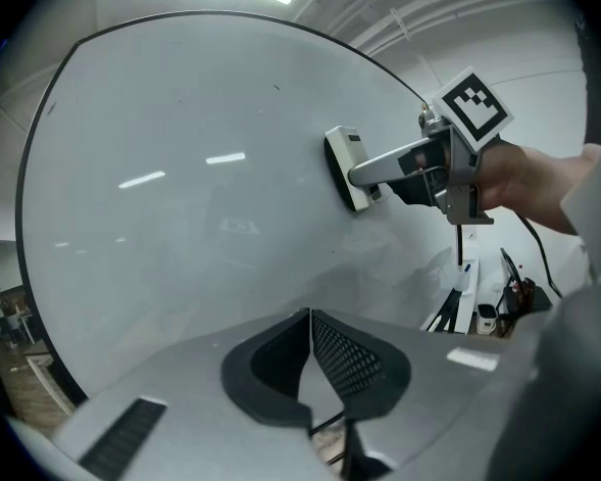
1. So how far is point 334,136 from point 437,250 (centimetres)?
About 48.1 centimetres, straight-line.
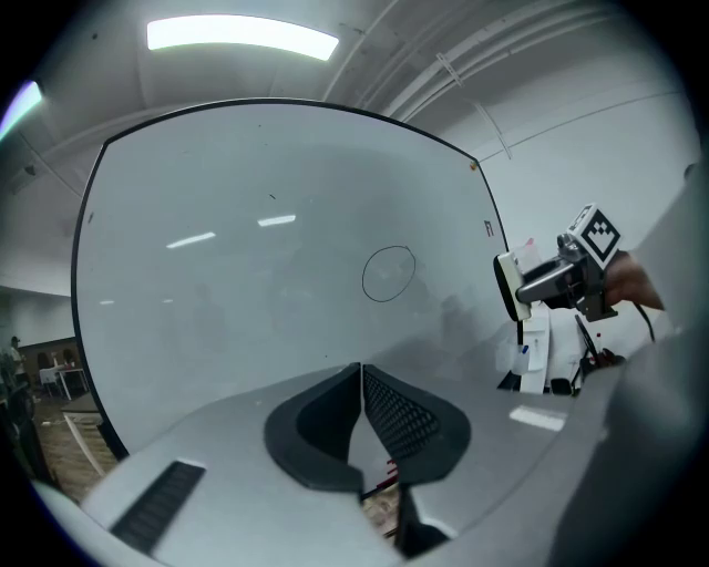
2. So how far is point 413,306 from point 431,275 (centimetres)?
About 8.3 centimetres, straight-line.
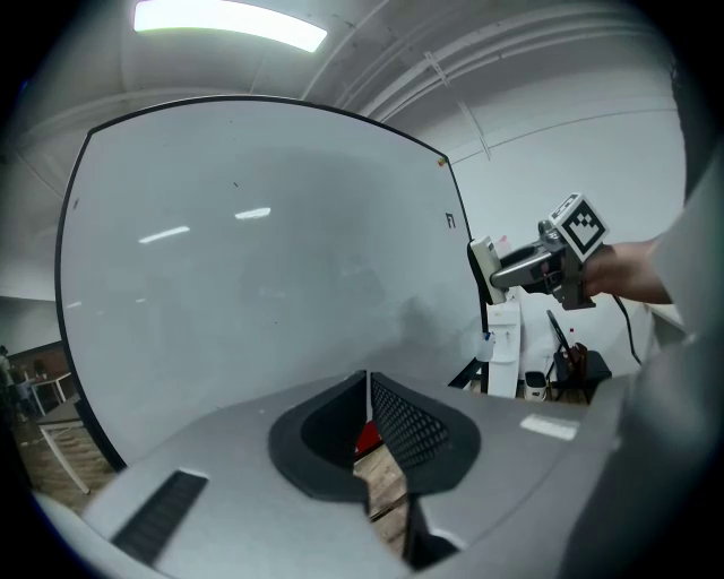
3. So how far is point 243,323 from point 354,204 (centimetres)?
About 32.1 centimetres, straight-line.
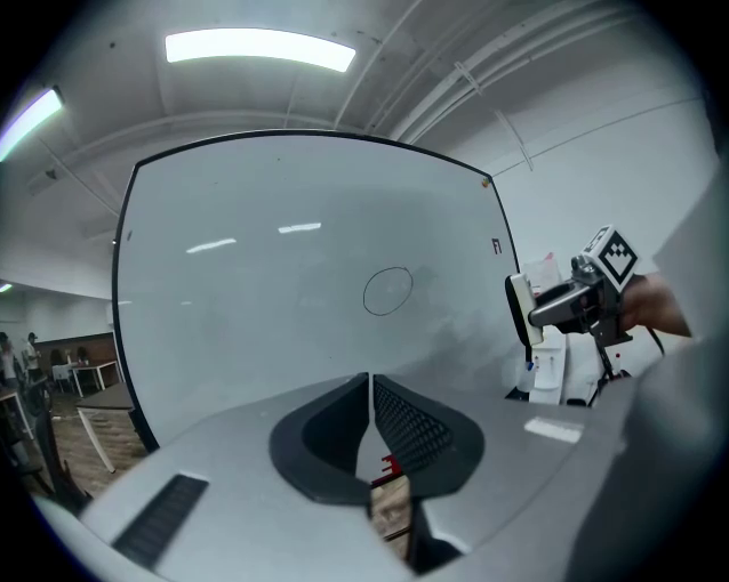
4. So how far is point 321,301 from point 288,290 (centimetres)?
About 6.3 centimetres, straight-line.
